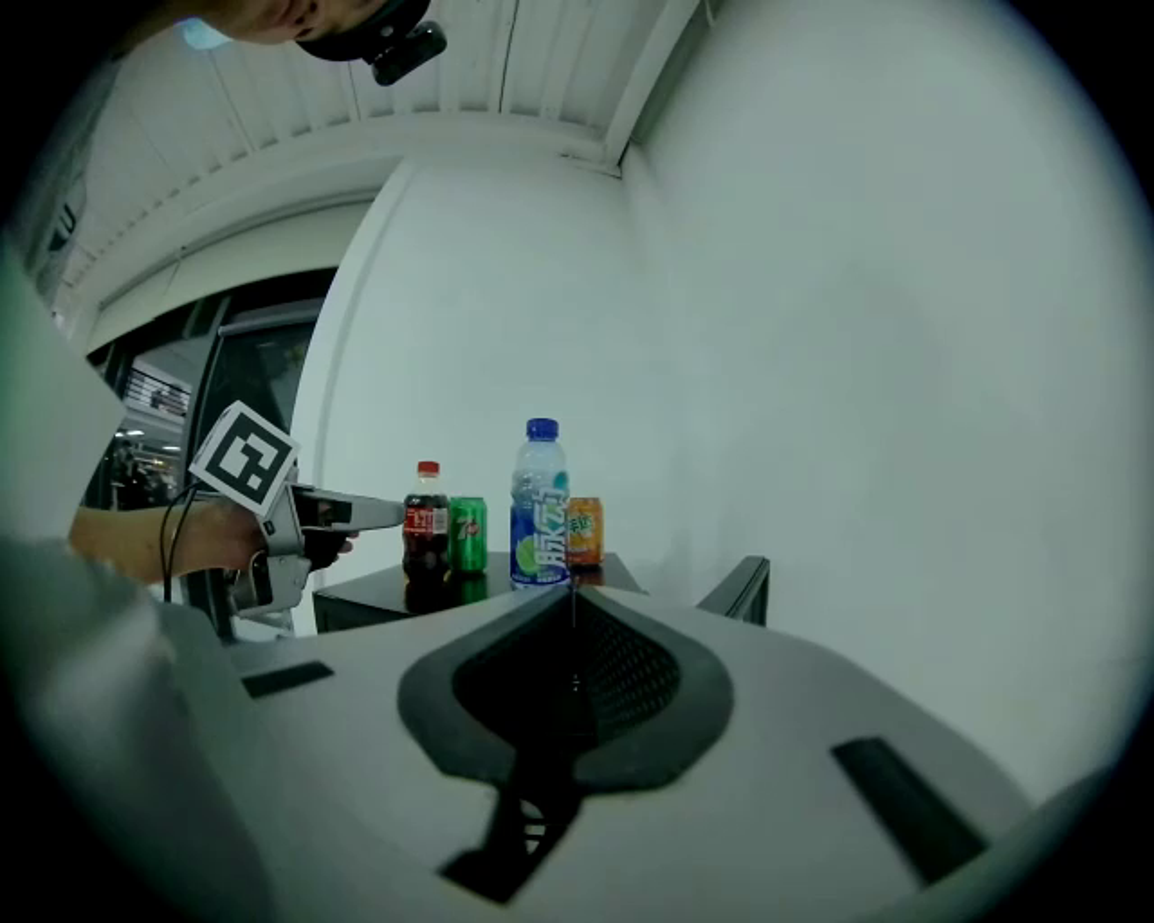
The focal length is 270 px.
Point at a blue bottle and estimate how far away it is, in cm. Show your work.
Location: (540, 511)
Edges: (511, 502), (567, 502)
Span in pixels = 567 - 511 = 56 px
Actual span ≈ 6.3 cm
Depth = focal length · actual span / span in pixels = 270 · 6.3 / 56 = 30.4 cm
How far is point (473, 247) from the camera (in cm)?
73.6
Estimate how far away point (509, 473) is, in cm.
65.5
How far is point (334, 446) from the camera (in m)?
0.563
